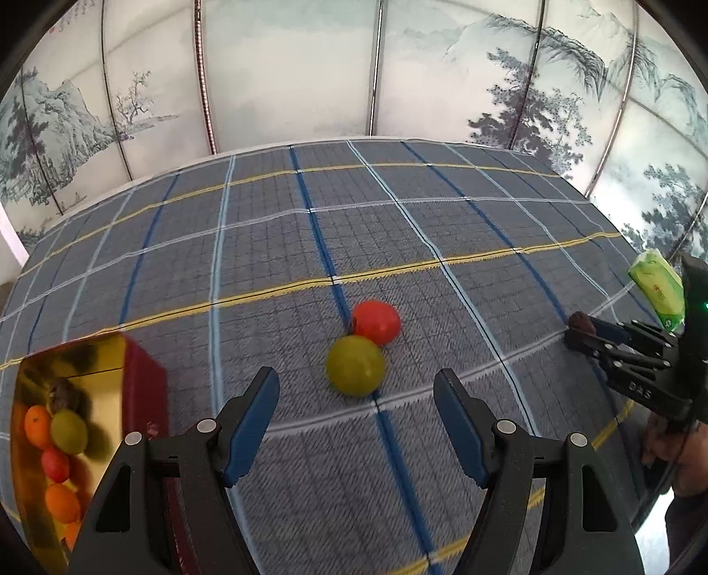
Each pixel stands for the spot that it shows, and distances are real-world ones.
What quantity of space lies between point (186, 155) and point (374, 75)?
63.4 cm

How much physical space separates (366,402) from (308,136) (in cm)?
80.1

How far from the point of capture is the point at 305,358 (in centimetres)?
18.1

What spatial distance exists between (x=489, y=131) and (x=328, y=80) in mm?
539

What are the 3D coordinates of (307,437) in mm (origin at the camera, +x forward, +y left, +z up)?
(147, 29, -83)

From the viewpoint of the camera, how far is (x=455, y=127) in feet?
2.322

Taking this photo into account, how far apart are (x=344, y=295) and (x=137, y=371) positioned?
16.3 cm

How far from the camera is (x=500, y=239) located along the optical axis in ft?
0.917

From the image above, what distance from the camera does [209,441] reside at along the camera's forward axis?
61 mm

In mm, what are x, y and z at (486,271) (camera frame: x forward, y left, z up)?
(244, -129, 28)

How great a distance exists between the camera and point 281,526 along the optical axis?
111mm

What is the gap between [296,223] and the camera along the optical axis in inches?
10.68

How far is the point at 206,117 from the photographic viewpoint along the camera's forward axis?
0.562m

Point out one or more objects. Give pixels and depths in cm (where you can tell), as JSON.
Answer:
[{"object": "red fruit", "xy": [377, 322], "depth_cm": 17.4}, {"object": "green fruit", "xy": [355, 370], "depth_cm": 14.9}, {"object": "painted folding screen", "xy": [310, 67]}, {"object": "green tissue pack", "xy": [657, 288]}]

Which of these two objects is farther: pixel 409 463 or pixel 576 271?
pixel 576 271

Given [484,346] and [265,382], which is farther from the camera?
[484,346]

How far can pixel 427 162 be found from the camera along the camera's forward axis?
15.70 inches

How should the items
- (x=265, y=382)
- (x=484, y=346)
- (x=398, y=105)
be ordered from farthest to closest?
(x=398, y=105)
(x=484, y=346)
(x=265, y=382)
